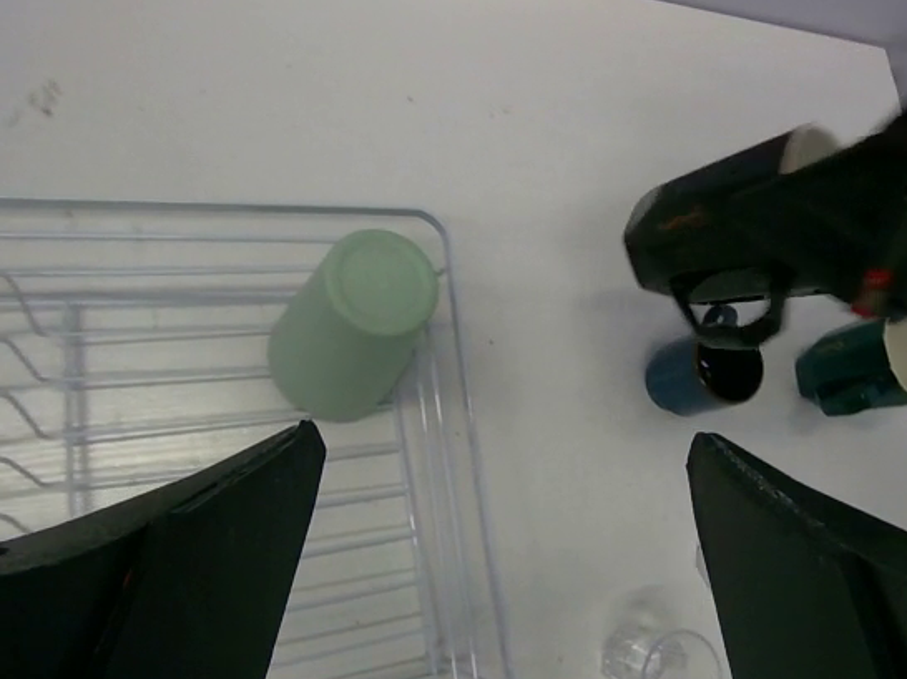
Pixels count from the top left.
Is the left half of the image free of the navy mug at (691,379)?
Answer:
yes
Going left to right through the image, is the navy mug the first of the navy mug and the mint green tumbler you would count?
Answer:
no
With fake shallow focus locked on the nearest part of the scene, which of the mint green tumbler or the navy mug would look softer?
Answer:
the navy mug
